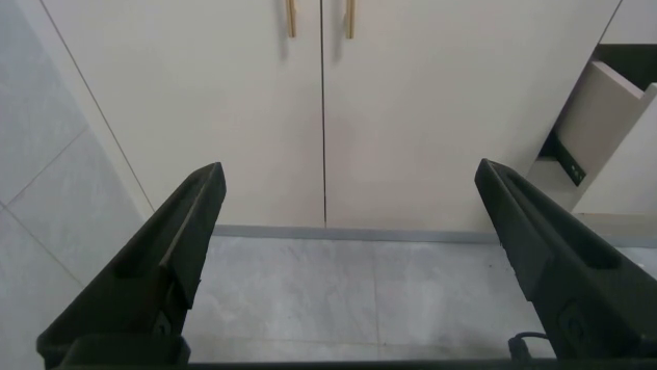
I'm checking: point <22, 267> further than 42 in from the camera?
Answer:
no
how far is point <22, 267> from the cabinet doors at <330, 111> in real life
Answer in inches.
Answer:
20 in
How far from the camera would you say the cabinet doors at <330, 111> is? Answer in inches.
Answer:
21 in
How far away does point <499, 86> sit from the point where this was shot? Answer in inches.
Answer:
19 in
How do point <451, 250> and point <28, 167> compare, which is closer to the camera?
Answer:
point <28, 167>
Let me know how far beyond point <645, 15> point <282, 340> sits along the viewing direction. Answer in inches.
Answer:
11 in
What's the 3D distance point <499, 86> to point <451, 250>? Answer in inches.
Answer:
19 in
